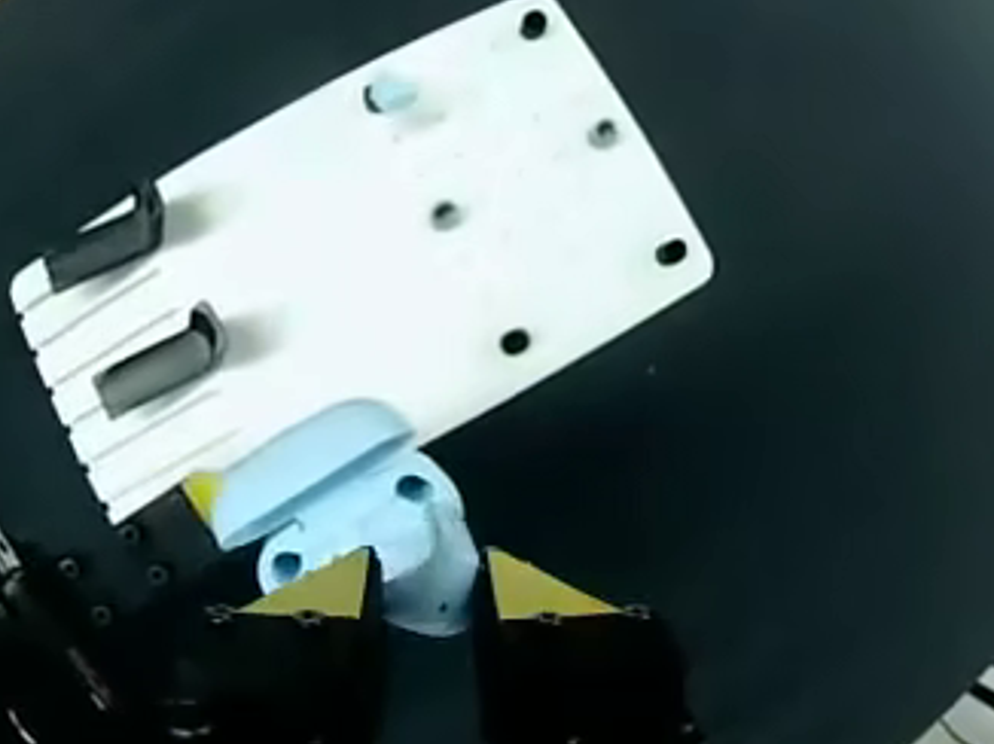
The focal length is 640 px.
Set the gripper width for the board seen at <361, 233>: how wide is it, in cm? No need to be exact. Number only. 16
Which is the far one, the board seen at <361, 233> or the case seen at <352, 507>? board
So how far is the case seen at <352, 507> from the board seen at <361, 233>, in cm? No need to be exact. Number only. 16
